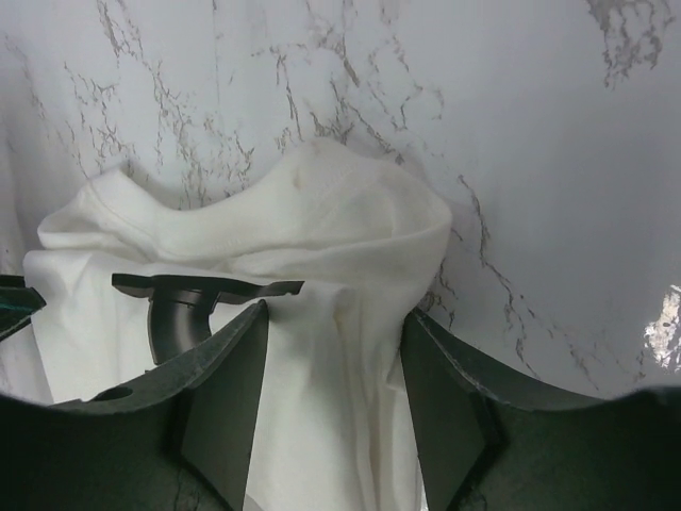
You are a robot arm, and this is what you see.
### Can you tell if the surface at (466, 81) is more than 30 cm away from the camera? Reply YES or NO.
NO

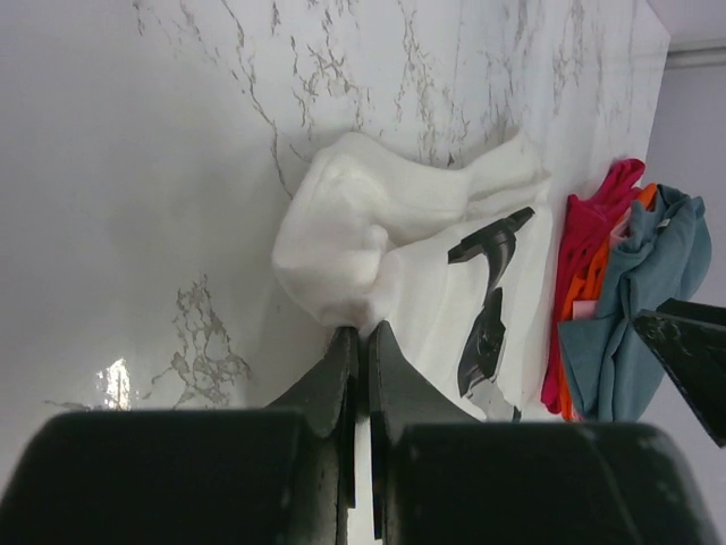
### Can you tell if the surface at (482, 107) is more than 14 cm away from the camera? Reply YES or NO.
YES

